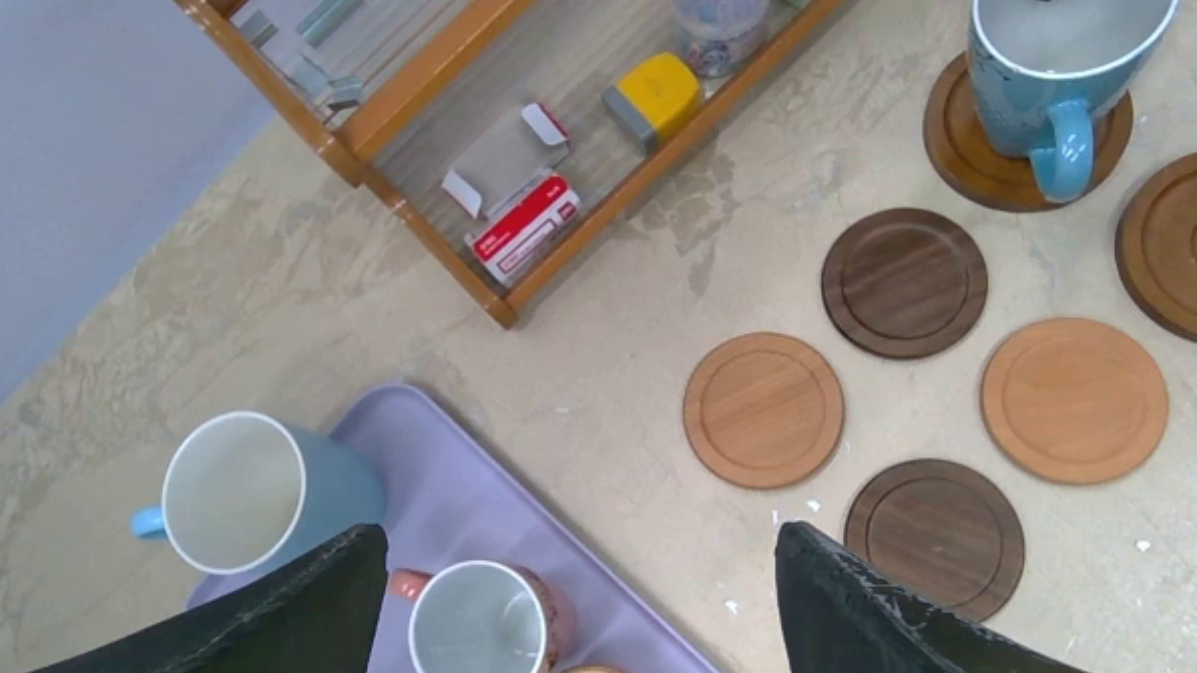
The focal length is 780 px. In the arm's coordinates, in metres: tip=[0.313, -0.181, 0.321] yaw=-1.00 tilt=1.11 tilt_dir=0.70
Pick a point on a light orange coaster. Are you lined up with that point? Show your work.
Light orange coaster: pixel (1075, 390)
Going straight down, the gripper lands at: (734, 591)
Offset right in the picture ≈ 0.185 m
Offset up in the picture ≈ 0.101 m
Picture right, in the arm's axes = (cos(yaw), sin(yaw)) = (cos(-1.00), sin(-1.00)) = (0.540, -0.841)
Picture up, in the arm's axes = (-sin(yaw), cos(yaw)) = (0.841, 0.540)
Move = offset right × picture right + offset up × picture up = 0.185 × (0.540, -0.841) + 0.101 × (0.841, 0.540) = (0.185, -0.101) m
Goal = tip + move = (0.313, -0.181) + (0.185, -0.101) = (0.498, -0.282) m
Distance to move = √(0.185² + (-0.101)²) = 0.211 m
Lined up (within 0.02 m)? 0.211 ≥ 0.02, so no
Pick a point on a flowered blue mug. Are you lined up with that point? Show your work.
Flowered blue mug: pixel (1025, 101)
Going straight down, the gripper lands at: (734, 591)
Offset right in the picture ≈ 0.153 m
Offset up in the picture ≈ 0.216 m
Picture right, in the arm's axes = (cos(yaw), sin(yaw)) = (cos(-1.00), sin(-1.00)) = (0.540, -0.841)
Picture up, in the arm's axes = (-sin(yaw), cos(yaw)) = (0.841, 0.540)
Move = offset right × picture right + offset up × picture up = 0.153 × (0.540, -0.841) + 0.216 × (0.841, 0.540) = (0.264, -0.012) m
Goal = tip + move = (0.313, -0.181) + (0.264, -0.012) = (0.577, -0.193) m
Distance to move = √(0.264² + (-0.012)²) = 0.264 m
Lined up (within 0.02 m)? 0.264 ≥ 0.02, so no
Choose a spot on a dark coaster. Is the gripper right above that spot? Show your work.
Dark coaster: pixel (904, 276)
Going straight down, the gripper lands at: (734, 591)
Offset right in the picture ≈ 0.105 m
Offset up in the picture ≈ 0.173 m
Picture right, in the arm's axes = (cos(yaw), sin(yaw)) = (cos(-1.00), sin(-1.00)) = (0.540, -0.841)
Picture up, in the arm's axes = (-sin(yaw), cos(yaw)) = (0.841, 0.540)
Move = offset right × picture right + offset up × picture up = 0.105 × (0.540, -0.841) + 0.173 × (0.841, 0.540) = (0.202, 0.005) m
Goal = tip + move = (0.313, -0.181) + (0.202, 0.005) = (0.515, -0.176) m
Distance to move = √(0.202² + 0.005²) = 0.202 m
Lined up (within 0.02 m)? 0.202 ≥ 0.02, so no
